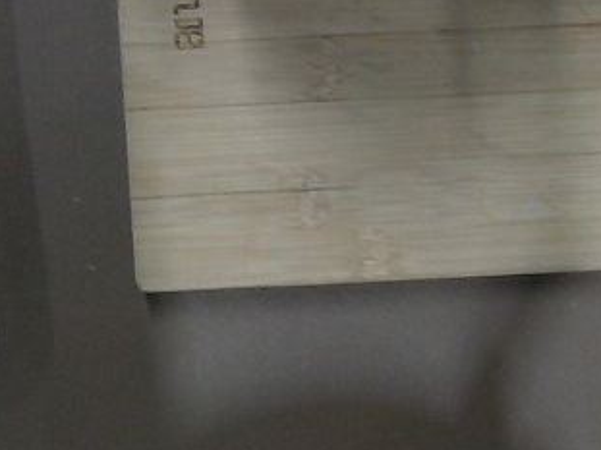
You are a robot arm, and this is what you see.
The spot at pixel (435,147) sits 0.31 m from the camera.
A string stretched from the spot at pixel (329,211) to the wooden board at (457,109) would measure 0.06 m.
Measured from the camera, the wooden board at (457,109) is 0.31 m away.
